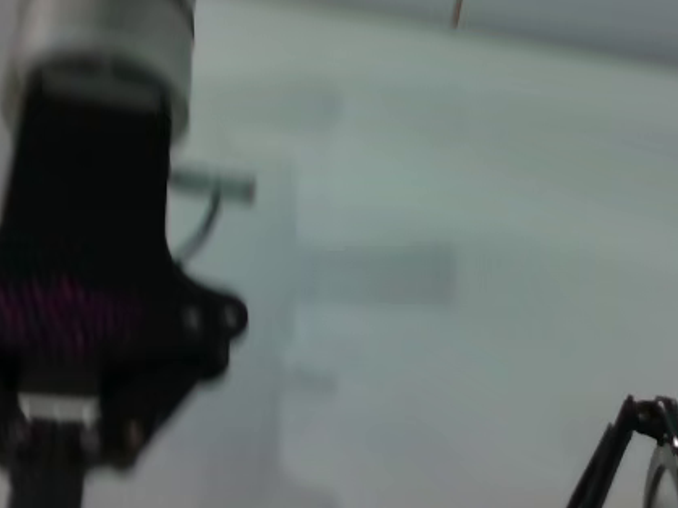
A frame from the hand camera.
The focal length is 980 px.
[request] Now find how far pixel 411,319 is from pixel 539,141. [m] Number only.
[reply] 0.206
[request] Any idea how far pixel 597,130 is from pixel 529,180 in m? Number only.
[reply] 0.092
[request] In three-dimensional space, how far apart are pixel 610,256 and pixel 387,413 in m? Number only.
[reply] 0.186
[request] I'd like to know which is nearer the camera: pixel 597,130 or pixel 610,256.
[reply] pixel 610,256
